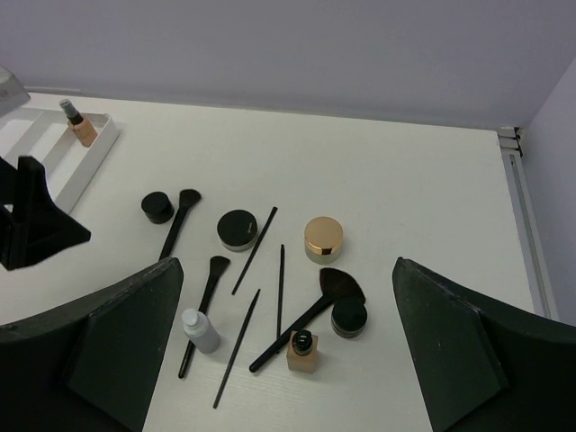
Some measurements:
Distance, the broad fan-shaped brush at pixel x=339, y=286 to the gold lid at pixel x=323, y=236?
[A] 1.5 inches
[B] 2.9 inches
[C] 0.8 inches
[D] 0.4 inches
[B] 2.9 inches
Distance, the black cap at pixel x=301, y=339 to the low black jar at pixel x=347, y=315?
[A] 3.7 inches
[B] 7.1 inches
[A] 3.7 inches
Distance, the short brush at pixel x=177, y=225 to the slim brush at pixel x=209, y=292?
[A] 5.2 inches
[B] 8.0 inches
[A] 5.2 inches
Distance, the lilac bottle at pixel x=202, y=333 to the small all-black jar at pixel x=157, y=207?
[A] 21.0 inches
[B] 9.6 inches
[B] 9.6 inches
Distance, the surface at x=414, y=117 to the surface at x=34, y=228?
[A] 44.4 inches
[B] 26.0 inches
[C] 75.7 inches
[B] 26.0 inches
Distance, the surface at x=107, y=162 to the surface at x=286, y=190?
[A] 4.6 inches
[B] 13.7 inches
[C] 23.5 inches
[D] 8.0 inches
[B] 13.7 inches
